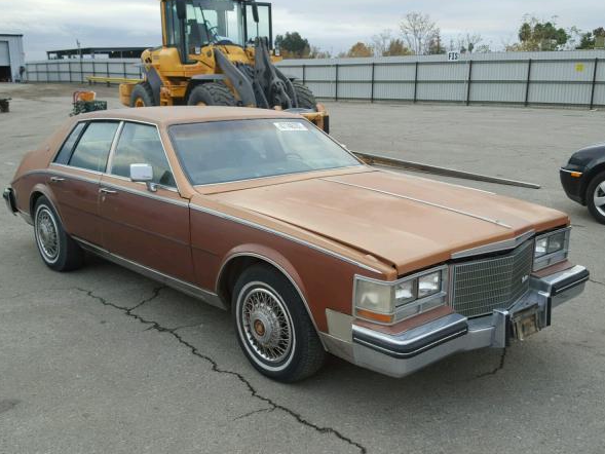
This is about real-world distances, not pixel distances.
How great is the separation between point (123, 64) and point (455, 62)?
96.7ft

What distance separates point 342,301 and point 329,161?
6.53 feet

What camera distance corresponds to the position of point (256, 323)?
3.61 meters

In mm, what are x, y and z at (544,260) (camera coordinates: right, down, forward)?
(1483, 204, 3733)

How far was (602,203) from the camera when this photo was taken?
7.18m

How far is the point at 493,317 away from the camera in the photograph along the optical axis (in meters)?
3.23

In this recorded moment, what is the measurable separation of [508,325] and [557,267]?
0.81 meters

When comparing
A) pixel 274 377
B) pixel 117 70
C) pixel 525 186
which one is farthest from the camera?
pixel 117 70

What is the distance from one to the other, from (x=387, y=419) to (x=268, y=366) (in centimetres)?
79

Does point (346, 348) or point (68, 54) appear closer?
point (346, 348)

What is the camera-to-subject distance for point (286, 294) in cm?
336

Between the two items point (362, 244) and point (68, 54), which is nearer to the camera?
point (362, 244)

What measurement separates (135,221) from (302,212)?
5.01ft

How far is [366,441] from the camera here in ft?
9.87

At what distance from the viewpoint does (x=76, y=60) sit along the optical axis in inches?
2220

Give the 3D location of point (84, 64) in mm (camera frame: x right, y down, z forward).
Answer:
(-19485, -14566, 55119)

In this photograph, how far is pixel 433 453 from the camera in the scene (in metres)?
2.89

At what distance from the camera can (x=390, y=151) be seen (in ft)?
45.7

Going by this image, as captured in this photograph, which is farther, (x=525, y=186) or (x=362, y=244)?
(x=525, y=186)

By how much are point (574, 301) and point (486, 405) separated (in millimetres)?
1865

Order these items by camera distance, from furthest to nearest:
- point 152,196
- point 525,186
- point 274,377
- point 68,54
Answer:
point 68,54, point 525,186, point 152,196, point 274,377

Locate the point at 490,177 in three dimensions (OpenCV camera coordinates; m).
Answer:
(3.07, -0.81, 9.98)

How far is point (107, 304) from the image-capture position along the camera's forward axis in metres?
4.87
